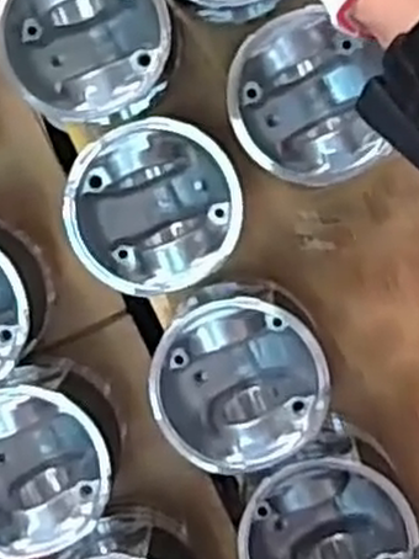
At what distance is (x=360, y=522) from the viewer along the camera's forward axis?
0.649 metres

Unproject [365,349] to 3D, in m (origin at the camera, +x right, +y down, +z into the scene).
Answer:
(0.114, 0.049, 0.672)

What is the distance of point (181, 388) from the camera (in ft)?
2.060

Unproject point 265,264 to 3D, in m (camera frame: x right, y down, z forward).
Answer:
(0.041, -0.012, 0.664)

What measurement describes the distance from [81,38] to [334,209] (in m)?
0.222

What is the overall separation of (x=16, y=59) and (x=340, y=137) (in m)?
0.221

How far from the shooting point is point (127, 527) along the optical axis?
2.168 ft

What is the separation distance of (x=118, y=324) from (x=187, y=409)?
0.327 feet

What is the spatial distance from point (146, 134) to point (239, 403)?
0.194 m

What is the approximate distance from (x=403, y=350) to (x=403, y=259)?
66 millimetres

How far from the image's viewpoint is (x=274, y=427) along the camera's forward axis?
0.601 m

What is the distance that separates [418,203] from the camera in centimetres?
66.1

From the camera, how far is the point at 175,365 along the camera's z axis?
62.0cm

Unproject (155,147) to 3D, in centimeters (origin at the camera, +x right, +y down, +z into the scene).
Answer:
(-3.5, -8.6, 57.5)

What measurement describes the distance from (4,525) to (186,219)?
0.237 metres

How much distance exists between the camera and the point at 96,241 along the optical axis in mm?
595

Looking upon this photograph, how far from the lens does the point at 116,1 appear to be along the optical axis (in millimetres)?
604

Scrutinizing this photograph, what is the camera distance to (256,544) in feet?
2.078
